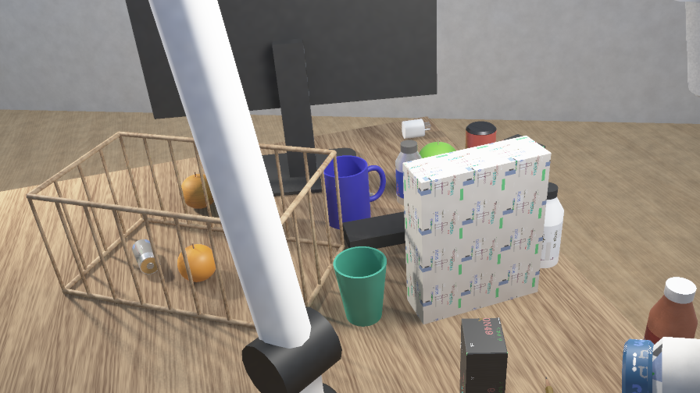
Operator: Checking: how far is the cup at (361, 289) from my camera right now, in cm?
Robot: Roughly 85.6 centimetres.
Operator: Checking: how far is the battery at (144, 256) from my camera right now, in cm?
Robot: Roughly 103.1 centimetres.
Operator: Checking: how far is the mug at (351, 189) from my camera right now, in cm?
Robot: Roughly 107.6 centimetres.
